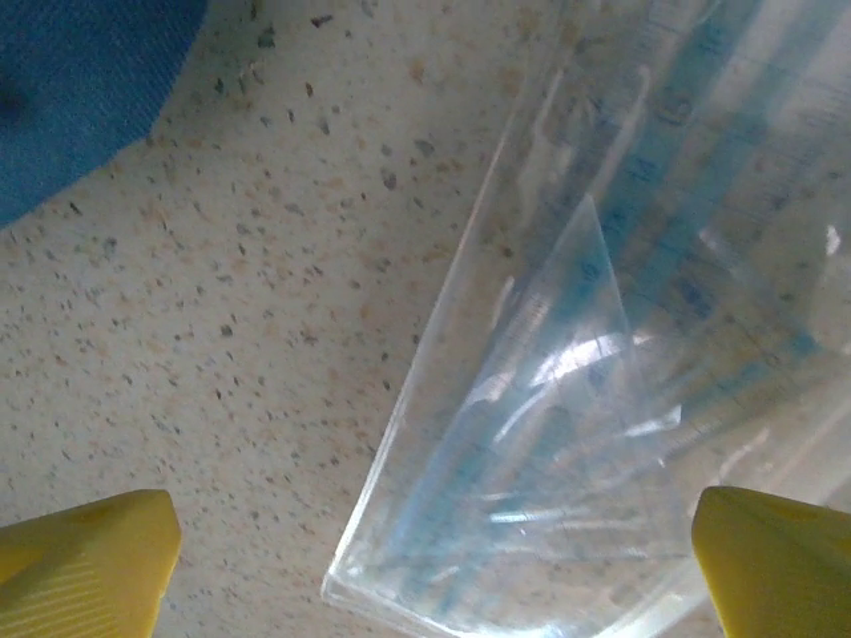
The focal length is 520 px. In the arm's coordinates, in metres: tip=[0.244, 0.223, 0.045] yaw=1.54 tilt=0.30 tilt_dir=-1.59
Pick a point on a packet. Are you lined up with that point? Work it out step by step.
Packet: at (584, 399)
Spot straight below the gripper: (479, 404)
Error right in the picture ≈ 0.024 m
Error up in the picture ≈ 0.006 m
Picture right, in the arm's axes = (cos(yaw), sin(yaw)) = (cos(1.54), sin(1.54)) = (0.031, 1.000)
Picture up, in the arm's axes = (-sin(yaw), cos(yaw)) = (-1.000, 0.031)
Move = error right × picture right + error up × picture up = 0.024 × (0.031, 1.000) + 0.006 × (-1.000, 0.031) = (-0.005, 0.024) m
Goal = tip + move = (0.244, 0.223) + (-0.005, 0.024) = (0.239, 0.247) m
Length of the move = √((-0.005)² + 0.024²) = 0.025 m
Lined up (within 0.02 m)? 0.025 ≥ 0.02, so no
